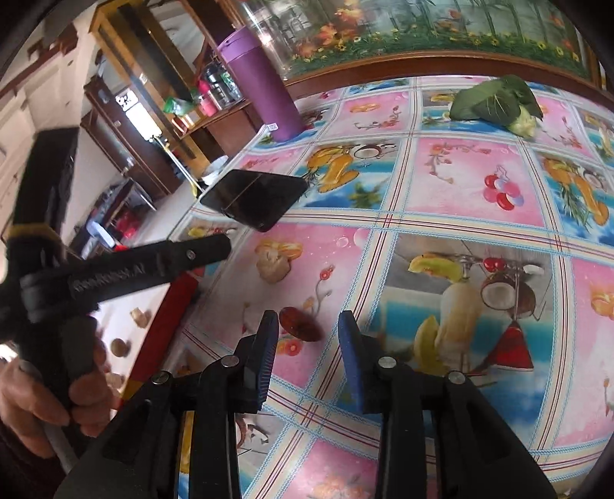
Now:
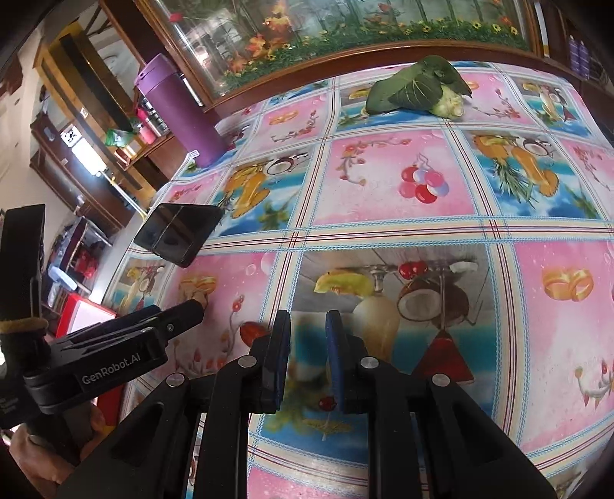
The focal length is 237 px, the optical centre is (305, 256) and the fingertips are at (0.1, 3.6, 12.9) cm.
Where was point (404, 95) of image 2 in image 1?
[485, 108]
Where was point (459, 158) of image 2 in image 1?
[531, 175]
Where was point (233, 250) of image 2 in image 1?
[321, 222]
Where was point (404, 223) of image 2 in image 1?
[487, 223]
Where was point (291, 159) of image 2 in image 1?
[379, 148]
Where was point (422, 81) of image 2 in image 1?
[503, 98]
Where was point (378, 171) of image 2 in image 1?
[463, 173]
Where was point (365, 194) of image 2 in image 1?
[453, 192]
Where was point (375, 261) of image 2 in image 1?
[464, 251]
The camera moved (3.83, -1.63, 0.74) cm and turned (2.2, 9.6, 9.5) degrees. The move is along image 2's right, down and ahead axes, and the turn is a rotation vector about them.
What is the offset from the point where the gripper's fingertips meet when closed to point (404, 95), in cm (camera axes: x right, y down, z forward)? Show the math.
Same point in image 1: (485, 108)
Lens distortion: too large to triangulate
Depth ≈ 21.1 cm
Right of the camera ≈ 11.6 cm
Down from the camera ≈ -18.8 cm
Offset = (right, down, depth) − fingertips = (11.6, -18.8, 21.1) − (0.1, 3.6, 12.9) = (11.5, -22.4, 8.2) cm
If I closed now, would that point be between the fingertips? no
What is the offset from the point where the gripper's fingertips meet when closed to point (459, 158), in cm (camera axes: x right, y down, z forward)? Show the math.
Same point in image 1: (531, 175)
Lens distortion: too large to triangulate
Depth ≈ 16.1 cm
Right of the camera ≈ 13.5 cm
Down from the camera ≈ -8.6 cm
Offset = (right, down, depth) − fingertips = (13.5, -8.6, 16.1) − (0.1, 3.6, 12.9) = (13.4, -12.2, 3.2) cm
If I closed now, would that point be between the fingertips? no
